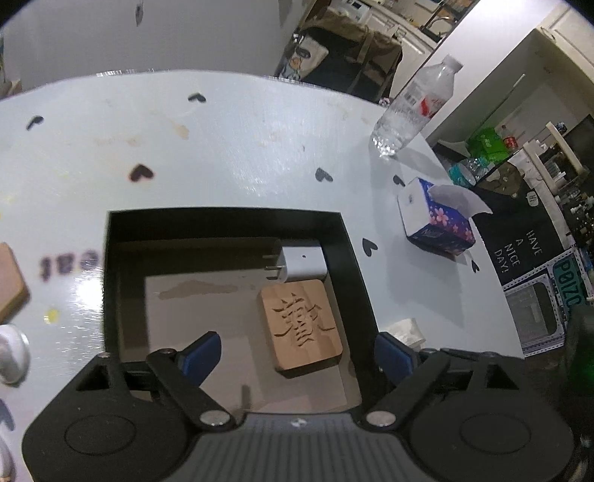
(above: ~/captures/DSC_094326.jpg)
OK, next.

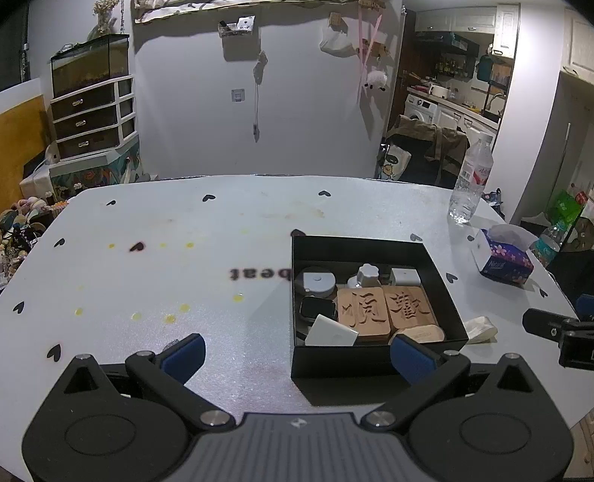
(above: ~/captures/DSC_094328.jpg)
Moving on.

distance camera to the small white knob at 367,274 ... 37.2 centimetres
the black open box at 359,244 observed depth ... 39.1 centimetres
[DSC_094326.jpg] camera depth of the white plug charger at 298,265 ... 25.6 centimetres
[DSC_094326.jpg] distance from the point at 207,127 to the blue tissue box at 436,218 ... 33.0 centimetres
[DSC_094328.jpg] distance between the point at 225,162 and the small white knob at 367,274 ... 104.0 centimetres
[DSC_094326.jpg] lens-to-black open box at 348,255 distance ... 24.2 centimetres
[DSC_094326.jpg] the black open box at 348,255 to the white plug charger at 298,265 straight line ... 4.6 centimetres
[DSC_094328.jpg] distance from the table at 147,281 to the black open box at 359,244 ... 31.9 centimetres
